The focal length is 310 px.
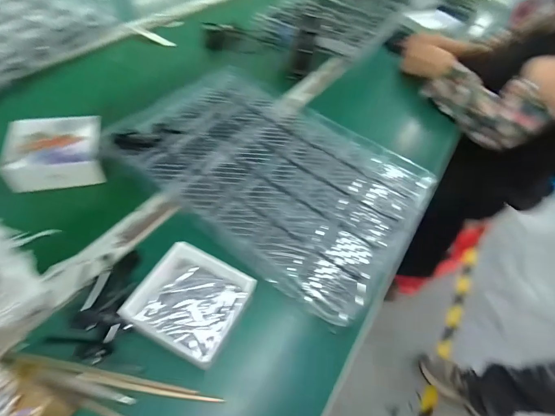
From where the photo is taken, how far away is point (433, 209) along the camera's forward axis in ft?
3.495

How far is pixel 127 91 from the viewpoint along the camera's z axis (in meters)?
0.647

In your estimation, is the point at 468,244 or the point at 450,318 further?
the point at 450,318

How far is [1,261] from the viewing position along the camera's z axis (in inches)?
10.32

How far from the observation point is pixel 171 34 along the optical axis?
29.39 inches

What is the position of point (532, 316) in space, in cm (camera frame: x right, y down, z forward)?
(106.6, 45.6, 130.3)

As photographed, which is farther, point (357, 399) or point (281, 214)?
point (357, 399)

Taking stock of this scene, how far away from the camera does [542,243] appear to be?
1440 millimetres

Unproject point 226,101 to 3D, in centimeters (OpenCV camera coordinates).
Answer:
(-9.2, -19.4, 56.7)

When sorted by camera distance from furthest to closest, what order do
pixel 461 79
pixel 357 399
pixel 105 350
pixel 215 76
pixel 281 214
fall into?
pixel 357 399, pixel 461 79, pixel 215 76, pixel 281 214, pixel 105 350

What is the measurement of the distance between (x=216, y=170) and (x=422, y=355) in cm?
101.7

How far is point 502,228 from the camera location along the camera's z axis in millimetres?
1400

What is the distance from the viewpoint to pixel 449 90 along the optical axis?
26.45 inches

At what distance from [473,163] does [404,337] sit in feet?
2.066

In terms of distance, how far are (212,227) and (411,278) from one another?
0.970m

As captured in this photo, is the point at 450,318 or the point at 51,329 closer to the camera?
the point at 51,329

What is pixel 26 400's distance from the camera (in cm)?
28.4

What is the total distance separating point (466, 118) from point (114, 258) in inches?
28.71

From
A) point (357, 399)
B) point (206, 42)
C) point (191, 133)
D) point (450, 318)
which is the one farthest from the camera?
point (450, 318)

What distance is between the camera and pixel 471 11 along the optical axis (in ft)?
3.736

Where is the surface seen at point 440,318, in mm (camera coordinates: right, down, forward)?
(579, 395, 1107)

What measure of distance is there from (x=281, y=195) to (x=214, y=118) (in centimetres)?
19.4

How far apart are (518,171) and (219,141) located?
2.828 ft
